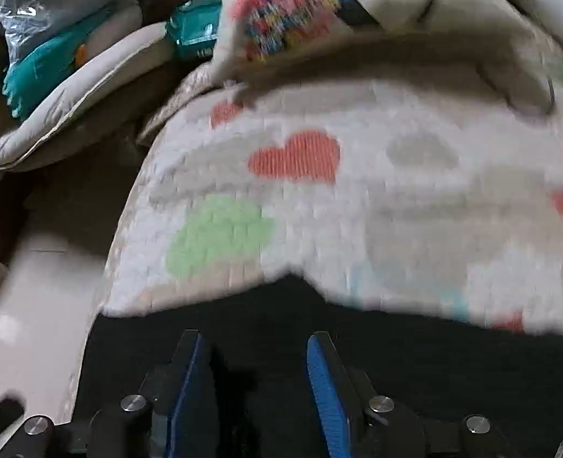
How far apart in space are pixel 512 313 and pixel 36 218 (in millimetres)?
1296

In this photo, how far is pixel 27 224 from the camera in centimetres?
94.6

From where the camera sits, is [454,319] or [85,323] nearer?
[454,319]

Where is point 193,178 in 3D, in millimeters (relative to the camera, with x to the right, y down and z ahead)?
(-94, -56, 347)

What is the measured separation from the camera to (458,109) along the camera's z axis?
325 millimetres

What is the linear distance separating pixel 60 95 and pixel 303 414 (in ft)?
1.782

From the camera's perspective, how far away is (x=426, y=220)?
0.876ft

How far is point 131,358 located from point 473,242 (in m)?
0.284

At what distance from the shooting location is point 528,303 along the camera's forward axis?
0.208 metres

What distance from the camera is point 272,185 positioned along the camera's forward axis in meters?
0.315

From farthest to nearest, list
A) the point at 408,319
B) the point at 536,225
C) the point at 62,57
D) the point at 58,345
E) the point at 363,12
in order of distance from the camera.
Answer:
the point at 58,345 → the point at 62,57 → the point at 363,12 → the point at 536,225 → the point at 408,319

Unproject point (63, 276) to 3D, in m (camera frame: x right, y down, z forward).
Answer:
(-0.606, 0.123, 0.777)

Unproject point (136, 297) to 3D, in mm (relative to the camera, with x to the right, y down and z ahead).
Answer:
(-131, 61, 277)

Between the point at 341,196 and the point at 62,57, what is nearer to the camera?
the point at 341,196

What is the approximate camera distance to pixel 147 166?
1.309 ft

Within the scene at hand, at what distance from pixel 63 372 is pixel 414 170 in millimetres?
803

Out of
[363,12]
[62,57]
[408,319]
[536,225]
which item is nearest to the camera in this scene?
[408,319]

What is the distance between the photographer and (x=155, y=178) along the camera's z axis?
370 mm

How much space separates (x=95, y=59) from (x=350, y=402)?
54.7 cm

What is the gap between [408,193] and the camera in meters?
0.284

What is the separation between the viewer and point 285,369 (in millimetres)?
202

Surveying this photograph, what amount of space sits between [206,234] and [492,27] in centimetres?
37.1

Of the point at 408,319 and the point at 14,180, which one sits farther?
the point at 14,180
